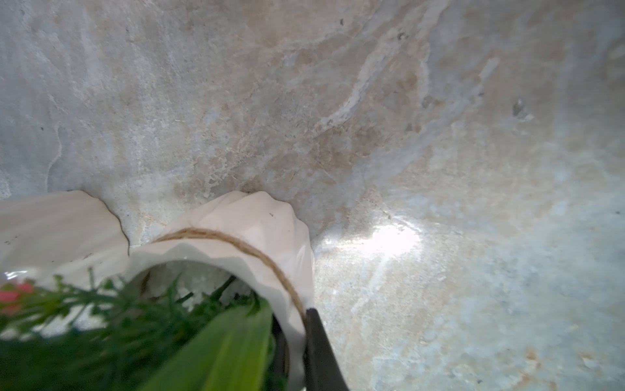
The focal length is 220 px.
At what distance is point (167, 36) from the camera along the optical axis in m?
0.152

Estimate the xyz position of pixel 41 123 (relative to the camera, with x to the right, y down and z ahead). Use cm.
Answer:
(-21.5, -5.6, 18.3)

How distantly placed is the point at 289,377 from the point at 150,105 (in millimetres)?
185

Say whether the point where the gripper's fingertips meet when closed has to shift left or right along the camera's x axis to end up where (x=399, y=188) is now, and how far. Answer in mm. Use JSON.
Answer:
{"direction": "right", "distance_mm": 66}

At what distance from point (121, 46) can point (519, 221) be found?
0.956ft

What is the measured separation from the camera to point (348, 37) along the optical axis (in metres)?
0.133

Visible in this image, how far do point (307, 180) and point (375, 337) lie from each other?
125 mm

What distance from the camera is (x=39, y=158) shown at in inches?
7.49

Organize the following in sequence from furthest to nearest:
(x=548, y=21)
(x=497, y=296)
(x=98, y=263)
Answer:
(x=98, y=263) > (x=497, y=296) > (x=548, y=21)

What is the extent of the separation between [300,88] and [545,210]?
0.547ft

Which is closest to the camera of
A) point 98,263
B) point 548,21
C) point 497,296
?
point 548,21

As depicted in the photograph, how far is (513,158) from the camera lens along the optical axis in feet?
0.429

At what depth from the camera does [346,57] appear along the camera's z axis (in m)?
0.135

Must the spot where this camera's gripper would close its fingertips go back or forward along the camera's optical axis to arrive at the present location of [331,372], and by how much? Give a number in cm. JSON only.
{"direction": "back", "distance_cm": 3.4}

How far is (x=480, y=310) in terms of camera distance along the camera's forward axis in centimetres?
15.1

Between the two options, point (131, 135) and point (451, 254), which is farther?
point (131, 135)

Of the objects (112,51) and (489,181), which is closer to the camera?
(489,181)

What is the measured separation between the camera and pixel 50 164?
19.0cm

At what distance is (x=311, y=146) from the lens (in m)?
0.150

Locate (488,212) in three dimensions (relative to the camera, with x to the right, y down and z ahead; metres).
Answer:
(0.120, 0.010, 0.139)

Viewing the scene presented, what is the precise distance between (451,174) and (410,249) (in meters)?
0.053

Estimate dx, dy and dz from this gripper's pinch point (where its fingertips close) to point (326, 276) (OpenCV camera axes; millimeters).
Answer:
(20, 6, 70)

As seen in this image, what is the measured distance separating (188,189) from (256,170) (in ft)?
0.191

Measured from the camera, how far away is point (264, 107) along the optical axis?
150mm

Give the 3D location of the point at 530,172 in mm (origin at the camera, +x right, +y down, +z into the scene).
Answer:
(138, -13, 131)

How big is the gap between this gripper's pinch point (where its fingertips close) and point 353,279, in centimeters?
7.9
